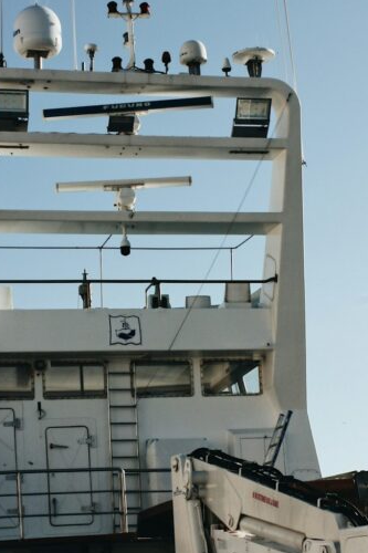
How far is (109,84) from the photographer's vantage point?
1846 cm

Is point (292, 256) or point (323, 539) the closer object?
point (323, 539)

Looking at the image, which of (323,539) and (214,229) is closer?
(323,539)

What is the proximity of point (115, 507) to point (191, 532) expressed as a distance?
4.65 metres

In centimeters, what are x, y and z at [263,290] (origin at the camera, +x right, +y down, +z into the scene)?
(115, 20, 1847)

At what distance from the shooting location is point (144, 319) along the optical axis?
17.7m

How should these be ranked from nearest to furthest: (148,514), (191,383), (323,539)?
(323,539), (148,514), (191,383)

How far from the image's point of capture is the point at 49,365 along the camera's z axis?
17.6m

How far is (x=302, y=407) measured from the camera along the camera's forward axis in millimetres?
17625

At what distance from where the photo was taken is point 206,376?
1839 centimetres

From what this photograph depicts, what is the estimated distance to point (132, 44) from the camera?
19221 millimetres

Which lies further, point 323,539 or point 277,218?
point 277,218

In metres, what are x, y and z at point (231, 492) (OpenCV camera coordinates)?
(0.45, 2.04, 11.99)

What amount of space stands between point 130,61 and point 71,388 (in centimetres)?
493

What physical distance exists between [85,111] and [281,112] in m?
2.88

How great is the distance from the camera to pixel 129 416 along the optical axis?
1749 centimetres

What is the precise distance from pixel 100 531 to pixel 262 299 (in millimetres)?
4116

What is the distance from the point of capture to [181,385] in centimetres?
1808

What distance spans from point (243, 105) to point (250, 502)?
8.34 metres

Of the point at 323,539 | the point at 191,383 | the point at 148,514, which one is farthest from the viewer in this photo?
the point at 191,383

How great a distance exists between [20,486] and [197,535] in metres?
4.46

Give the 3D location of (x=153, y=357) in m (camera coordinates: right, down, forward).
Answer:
(-0.43, 1.14, 17.85)

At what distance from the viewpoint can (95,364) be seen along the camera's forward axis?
58.4 ft
